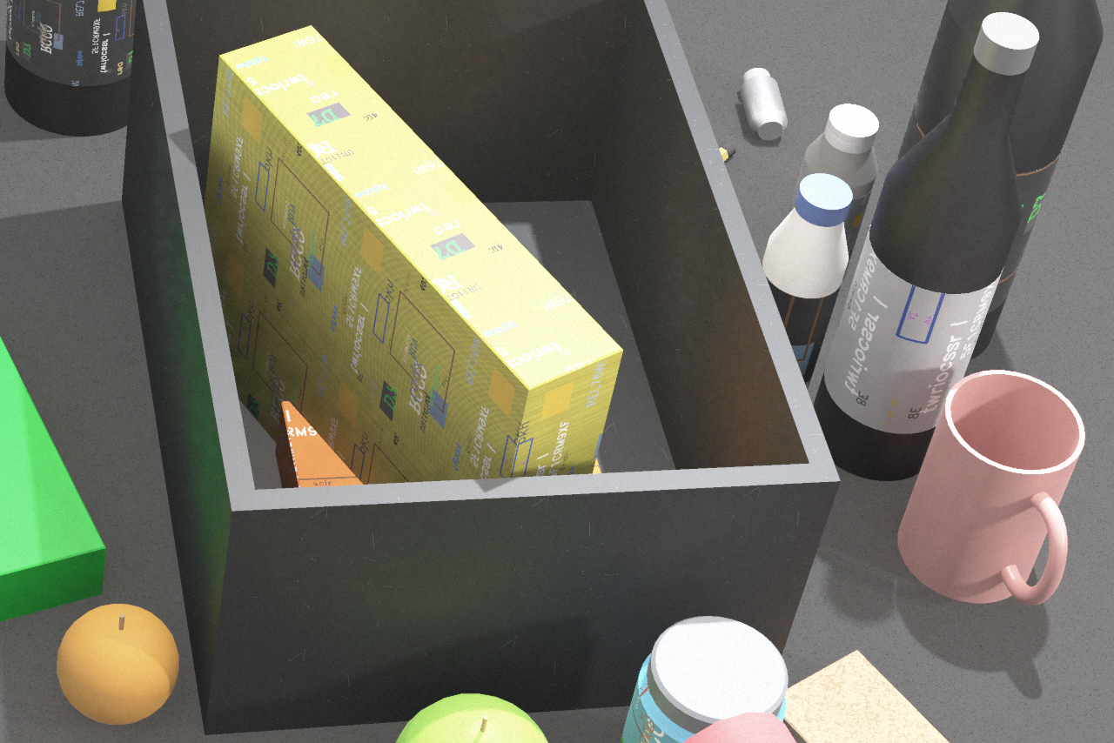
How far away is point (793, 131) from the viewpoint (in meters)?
1.883

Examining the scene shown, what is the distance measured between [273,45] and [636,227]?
28.2 centimetres

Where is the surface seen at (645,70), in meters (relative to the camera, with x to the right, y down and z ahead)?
(0.051, -0.174, 1.677)

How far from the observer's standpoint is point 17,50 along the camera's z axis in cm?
174.2

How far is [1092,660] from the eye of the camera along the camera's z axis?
1600 mm

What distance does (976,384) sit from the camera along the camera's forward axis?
159.4cm

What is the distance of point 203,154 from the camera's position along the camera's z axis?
5.598 feet

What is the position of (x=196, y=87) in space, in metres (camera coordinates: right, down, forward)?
(-0.207, -0.163, 1.669)

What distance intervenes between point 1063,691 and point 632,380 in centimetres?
30.7

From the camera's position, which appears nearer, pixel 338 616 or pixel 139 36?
pixel 338 616

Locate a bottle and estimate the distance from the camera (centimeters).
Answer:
(928,270), 155.7 centimeters

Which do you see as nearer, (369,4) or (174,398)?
(174,398)

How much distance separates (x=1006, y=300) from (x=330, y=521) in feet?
1.931

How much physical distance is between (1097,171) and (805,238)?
1.188 feet

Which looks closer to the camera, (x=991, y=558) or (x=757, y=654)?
(x=757, y=654)

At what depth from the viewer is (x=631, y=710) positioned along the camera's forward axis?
4.709 ft

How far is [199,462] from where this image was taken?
1.449 m

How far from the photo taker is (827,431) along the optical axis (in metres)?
1.669
